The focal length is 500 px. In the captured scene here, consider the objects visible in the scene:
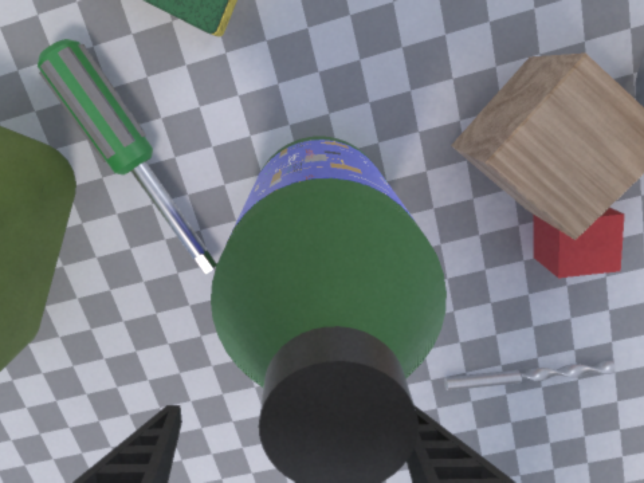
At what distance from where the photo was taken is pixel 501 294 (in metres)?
0.28

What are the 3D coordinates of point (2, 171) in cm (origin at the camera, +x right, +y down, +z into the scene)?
(-13.2, -2.9, 19.9)

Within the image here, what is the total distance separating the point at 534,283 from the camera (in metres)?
0.28

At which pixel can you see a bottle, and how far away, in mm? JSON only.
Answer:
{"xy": [329, 278], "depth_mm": 116}

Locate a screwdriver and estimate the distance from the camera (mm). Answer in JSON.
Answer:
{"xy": [113, 130], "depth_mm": 225}

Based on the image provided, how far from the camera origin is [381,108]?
247 millimetres

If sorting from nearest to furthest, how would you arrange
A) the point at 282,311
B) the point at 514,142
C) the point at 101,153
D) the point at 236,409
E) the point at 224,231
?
the point at 282,311
the point at 514,142
the point at 101,153
the point at 224,231
the point at 236,409

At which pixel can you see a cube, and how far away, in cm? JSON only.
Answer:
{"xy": [564, 140], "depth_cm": 20.3}

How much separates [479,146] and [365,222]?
0.11 m

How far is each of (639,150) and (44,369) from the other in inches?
12.58

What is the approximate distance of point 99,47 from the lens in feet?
0.77

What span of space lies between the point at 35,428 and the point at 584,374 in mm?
329

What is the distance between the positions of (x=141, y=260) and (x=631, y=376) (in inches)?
11.12

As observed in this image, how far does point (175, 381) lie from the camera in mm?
293

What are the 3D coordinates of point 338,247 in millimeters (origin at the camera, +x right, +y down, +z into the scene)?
(4, 1, 122)

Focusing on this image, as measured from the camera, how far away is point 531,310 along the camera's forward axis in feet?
0.93

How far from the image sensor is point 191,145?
0.819ft

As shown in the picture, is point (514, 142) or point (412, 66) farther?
point (412, 66)

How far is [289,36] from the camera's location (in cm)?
23.5

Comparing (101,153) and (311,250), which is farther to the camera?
(101,153)
